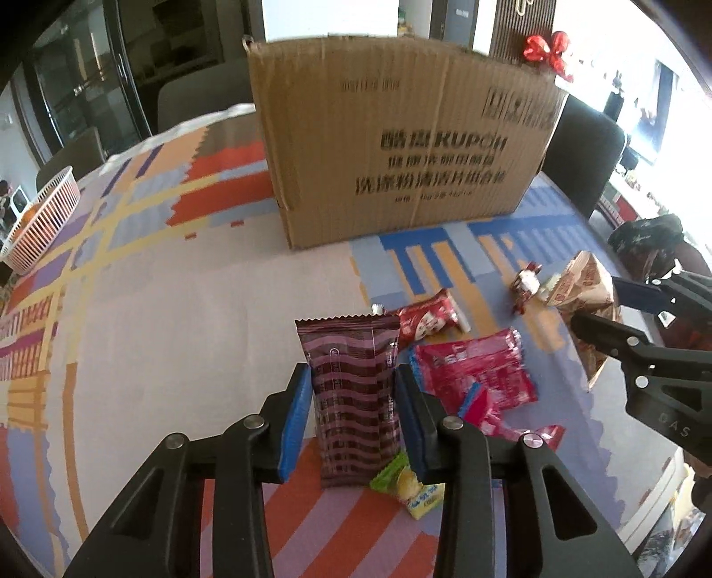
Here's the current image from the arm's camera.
Prompt: Depth to the brown striped wrapper at (351, 390), please. Use m.
Response: approximately 0.114 metres

Prompt: Note to self: check how much farther point (329, 91) is from the camera than point (291, 435). Use m.
Response: approximately 0.033 metres

Prompt: Which sits further from the lens, point (432, 364) or point (184, 486)?
Response: point (432, 364)

Prompt: Which of these is closer to the viewer: point (275, 202) or point (374, 111)?
Response: point (374, 111)

Prompt: the camera and point (240, 98) less than 1.1 metres apart? Answer yes or no.
Response: yes

